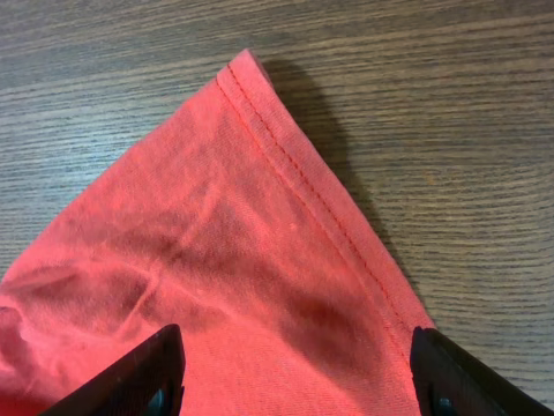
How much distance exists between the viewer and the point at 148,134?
138 mm

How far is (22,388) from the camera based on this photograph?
17.1 cm

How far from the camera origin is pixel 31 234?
0.169 metres

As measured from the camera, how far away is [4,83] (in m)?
0.174

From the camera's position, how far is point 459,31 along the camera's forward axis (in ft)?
0.373

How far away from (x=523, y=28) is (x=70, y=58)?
0.559 feet

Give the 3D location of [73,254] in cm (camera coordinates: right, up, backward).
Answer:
(-7.8, -1.8, -14.9)

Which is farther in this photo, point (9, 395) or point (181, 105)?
point (9, 395)

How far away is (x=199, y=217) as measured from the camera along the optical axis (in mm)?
135

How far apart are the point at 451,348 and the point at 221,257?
8.2 centimetres

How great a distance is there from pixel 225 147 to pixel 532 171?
97 mm

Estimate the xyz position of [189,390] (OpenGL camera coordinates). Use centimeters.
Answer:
(-3.3, -6.9, -14.4)

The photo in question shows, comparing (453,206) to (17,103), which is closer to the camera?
(453,206)

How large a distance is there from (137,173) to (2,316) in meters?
0.086

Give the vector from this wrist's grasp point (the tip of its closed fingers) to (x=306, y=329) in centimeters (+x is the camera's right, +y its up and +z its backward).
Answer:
(0.3, -0.7, -3.3)

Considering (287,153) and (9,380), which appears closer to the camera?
(287,153)

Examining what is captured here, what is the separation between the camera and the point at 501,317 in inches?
4.35

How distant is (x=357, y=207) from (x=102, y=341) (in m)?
0.113

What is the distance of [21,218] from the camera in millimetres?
171

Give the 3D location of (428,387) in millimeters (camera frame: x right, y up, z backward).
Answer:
(34, -41, -82)

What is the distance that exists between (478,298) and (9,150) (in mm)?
198

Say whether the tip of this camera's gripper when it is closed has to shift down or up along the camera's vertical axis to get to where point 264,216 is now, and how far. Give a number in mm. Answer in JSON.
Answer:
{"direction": "up", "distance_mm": 32}

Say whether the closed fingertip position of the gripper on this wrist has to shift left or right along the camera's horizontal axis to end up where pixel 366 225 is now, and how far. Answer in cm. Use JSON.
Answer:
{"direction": "right", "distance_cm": 2.2}

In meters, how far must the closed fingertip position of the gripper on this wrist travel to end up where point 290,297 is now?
0.035

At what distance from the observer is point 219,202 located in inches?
5.18

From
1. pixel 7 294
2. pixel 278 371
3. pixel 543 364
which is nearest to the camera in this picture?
pixel 543 364

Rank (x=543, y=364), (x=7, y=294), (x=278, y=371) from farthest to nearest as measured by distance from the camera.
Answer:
(x=7, y=294) > (x=278, y=371) > (x=543, y=364)
